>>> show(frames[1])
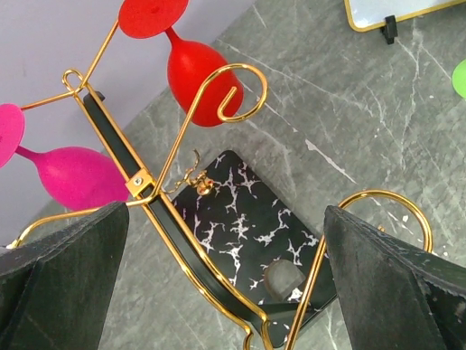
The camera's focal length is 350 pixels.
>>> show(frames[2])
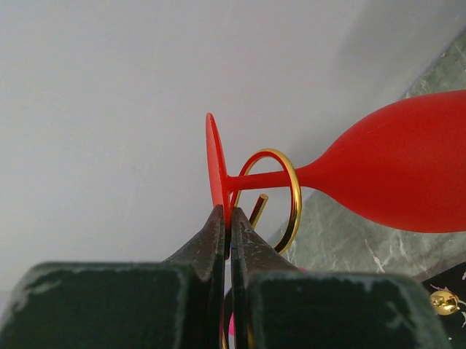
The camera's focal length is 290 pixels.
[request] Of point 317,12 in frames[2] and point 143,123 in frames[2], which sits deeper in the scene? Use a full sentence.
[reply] Seen from the camera, of point 317,12 in frames[2] and point 143,123 in frames[2] the further one is point 143,123 in frames[2].
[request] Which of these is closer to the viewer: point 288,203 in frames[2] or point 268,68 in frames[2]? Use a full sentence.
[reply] Measured from the camera, the closer of point 288,203 in frames[2] and point 268,68 in frames[2] is point 268,68 in frames[2].
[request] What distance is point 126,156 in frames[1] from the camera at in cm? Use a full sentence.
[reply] Point 126,156 in frames[1] has a depth from the camera of 28.7 cm.
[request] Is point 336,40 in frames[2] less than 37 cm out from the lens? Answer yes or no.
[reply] Yes
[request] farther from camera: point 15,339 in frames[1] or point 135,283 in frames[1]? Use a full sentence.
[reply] Comparing how far point 15,339 in frames[1] and point 135,283 in frames[1] are from the camera, the farther is point 135,283 in frames[1].
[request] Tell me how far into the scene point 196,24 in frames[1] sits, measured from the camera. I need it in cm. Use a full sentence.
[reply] Point 196,24 in frames[1] has a depth from the camera of 61.1 cm.
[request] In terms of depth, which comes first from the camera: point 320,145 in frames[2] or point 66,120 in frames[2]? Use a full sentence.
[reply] Between point 320,145 in frames[2] and point 66,120 in frames[2], the one more in the foreground is point 66,120 in frames[2].
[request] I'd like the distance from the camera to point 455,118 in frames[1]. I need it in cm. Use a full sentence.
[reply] Relative to the camera, point 455,118 in frames[1] sits at a depth of 47.3 cm.
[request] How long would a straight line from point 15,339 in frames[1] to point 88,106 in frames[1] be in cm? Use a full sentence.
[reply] The straight-line distance between point 15,339 in frames[1] and point 88,106 in frames[1] is 28.1 cm.
